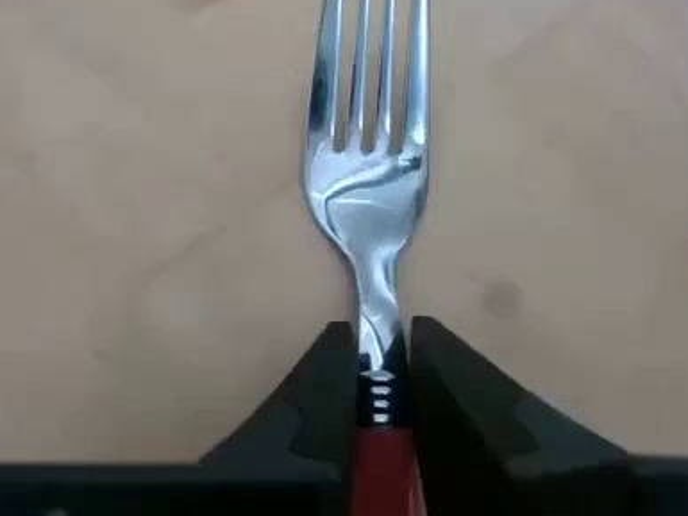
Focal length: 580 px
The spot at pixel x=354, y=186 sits 11.6 cm from the camera.
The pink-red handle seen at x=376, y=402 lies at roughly 10.5 cm from the camera.
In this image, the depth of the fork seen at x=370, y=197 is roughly 11.5 cm.
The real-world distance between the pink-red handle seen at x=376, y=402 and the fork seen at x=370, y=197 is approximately 4.0 cm.
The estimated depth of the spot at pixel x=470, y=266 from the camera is 11.8 cm.
